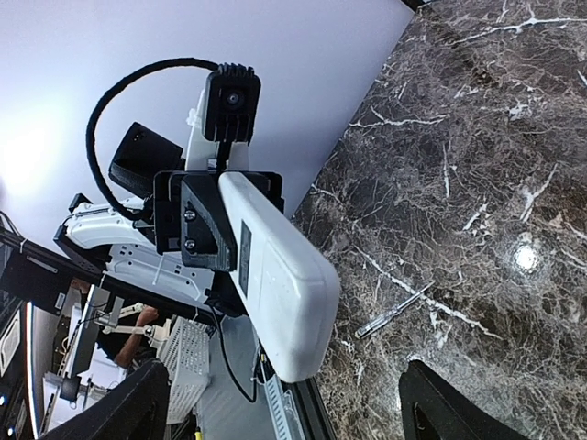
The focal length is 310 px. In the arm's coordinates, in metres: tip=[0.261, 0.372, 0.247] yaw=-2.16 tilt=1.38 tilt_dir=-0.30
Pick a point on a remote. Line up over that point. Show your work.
Remote: at (280, 285)
Going straight down, the gripper lands at: (520, 391)
Gap right in the image ≈ 0.007 m (as if seen from straight overhead; perspective puts the point's pixel left of the landing spot)
Gap up in the image ≈ 0.031 m
Image right, in the arm's axes = (cos(yaw), sin(yaw)) = (cos(-2.16), sin(-2.16)) = (-0.556, -0.831)
Image up, in the arm's axes = (-sin(yaw), cos(yaw)) = (0.831, -0.556)
Move = gap right × image right + gap up × image up = 0.007 × (-0.556, -0.831) + 0.031 × (0.831, -0.556) = (0.022, -0.023) m
Target = tip + move = (0.261, 0.372) + (0.022, -0.023) = (0.283, 0.349) m
Distance to move = √(0.022² + (-0.023)²) = 0.032 m
Lined up before moving (within 0.02 m)? 0.032 ≥ 0.02, so no
